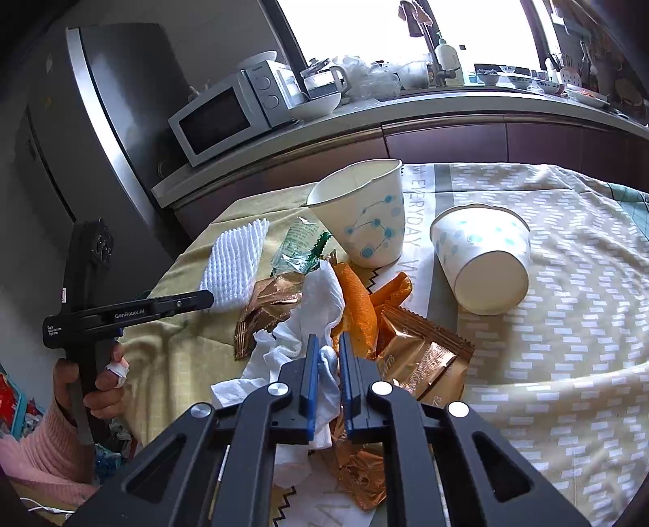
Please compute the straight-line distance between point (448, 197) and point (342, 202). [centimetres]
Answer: That's roughly 16.6 centimetres.
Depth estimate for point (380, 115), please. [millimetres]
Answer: About 481 millimetres.
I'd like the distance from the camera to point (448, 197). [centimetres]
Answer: 25.8 centimetres from the camera.
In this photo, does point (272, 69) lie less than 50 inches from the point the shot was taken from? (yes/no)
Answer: yes
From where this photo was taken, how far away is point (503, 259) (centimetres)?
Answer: It's 11.6 centimetres away.
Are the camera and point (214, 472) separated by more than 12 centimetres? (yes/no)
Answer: no
